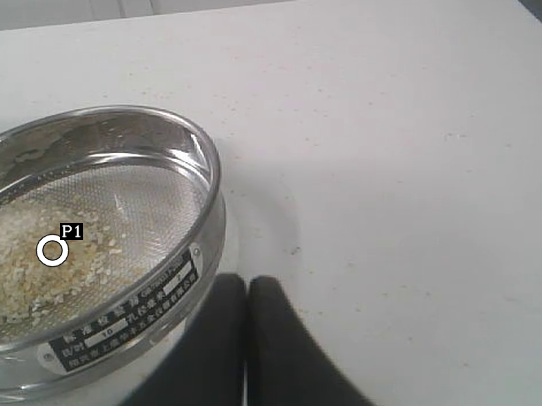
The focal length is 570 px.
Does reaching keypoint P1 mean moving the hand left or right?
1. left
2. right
1. left
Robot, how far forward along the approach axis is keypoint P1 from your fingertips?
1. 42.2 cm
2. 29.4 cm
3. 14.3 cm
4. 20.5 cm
4. 20.5 cm
